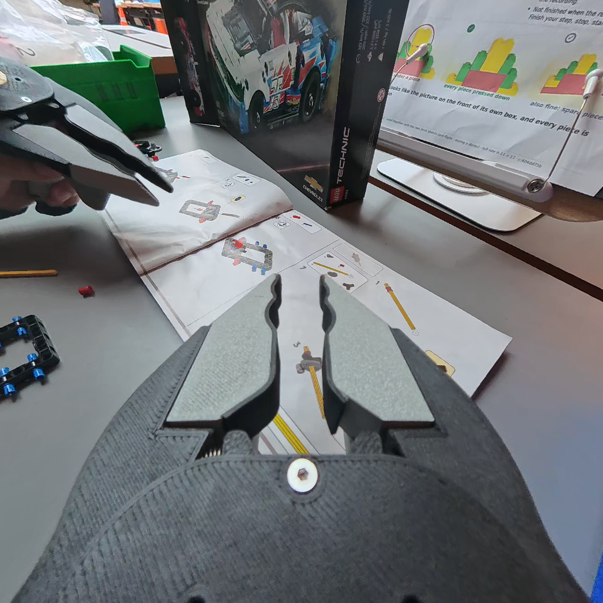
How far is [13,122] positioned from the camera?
195 millimetres

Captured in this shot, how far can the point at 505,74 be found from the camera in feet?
0.802

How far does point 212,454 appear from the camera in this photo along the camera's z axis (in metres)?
0.061

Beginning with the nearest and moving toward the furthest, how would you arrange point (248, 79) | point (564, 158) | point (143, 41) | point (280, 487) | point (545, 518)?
point (280, 487)
point (545, 518)
point (564, 158)
point (248, 79)
point (143, 41)

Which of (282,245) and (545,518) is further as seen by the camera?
(282,245)

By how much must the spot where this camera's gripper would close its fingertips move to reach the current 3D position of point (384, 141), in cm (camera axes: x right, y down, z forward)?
(10.2, -18.3, 15.9)

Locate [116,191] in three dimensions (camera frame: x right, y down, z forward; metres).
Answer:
(-0.165, -0.098, 0.226)

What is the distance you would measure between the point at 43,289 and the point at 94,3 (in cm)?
783.2

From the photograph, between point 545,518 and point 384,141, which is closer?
point 545,518

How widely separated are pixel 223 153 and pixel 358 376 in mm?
489

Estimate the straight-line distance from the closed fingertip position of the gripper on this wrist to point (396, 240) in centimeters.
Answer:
18.9

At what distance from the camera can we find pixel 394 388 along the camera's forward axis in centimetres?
7.2

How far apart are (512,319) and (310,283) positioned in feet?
0.598

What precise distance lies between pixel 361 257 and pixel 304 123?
17.8cm

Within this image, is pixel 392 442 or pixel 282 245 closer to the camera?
pixel 392 442

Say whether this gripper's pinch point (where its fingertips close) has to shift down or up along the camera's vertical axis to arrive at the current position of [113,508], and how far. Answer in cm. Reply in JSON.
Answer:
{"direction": "down", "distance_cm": 5.4}

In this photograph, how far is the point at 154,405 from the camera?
0.067 meters

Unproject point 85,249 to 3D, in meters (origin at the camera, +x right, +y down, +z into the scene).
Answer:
(-0.231, -0.056, 0.271)

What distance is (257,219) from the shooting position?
299mm

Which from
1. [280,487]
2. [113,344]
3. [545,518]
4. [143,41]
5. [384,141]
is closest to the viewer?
[280,487]

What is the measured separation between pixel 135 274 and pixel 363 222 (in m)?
0.261

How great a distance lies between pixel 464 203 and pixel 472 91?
0.128m

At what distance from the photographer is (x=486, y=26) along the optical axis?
248mm

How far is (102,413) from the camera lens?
16.6 cm

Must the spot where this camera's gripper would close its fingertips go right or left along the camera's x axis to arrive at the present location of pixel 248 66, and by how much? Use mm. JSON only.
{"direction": "left", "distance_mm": 73}

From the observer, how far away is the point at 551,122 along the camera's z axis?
0.752 ft

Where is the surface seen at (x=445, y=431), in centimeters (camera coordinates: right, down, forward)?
(3.5, 3.2, 6.2)
